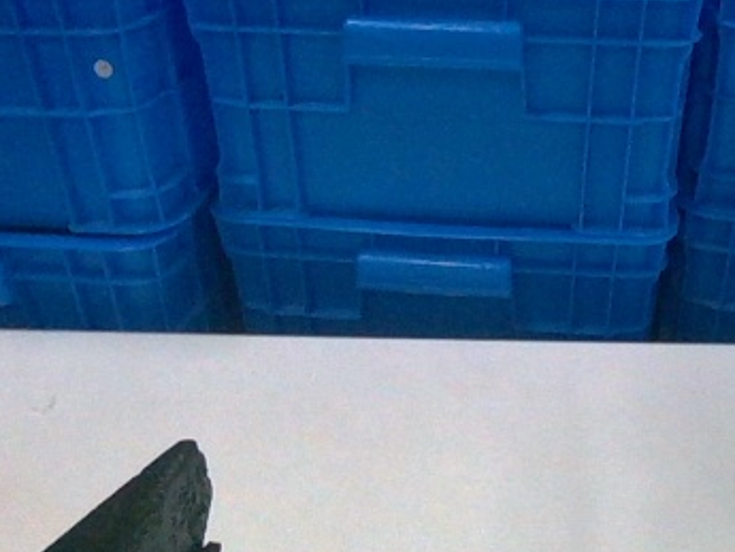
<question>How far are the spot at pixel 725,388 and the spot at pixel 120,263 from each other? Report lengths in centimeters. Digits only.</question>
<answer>39.2</answer>
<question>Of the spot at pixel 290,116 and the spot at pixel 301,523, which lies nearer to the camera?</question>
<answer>spot at pixel 301,523</answer>
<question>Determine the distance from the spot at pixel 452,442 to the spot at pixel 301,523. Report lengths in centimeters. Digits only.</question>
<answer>9.4</answer>
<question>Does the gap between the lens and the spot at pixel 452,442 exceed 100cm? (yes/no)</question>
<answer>No</answer>
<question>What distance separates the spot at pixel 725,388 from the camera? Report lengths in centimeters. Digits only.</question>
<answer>49.5</answer>
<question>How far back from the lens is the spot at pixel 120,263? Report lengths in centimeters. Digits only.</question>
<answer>59.1</answer>
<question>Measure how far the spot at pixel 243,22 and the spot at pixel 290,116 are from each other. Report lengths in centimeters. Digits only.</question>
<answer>6.4</answer>
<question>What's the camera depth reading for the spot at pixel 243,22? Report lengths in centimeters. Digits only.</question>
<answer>53.4</answer>
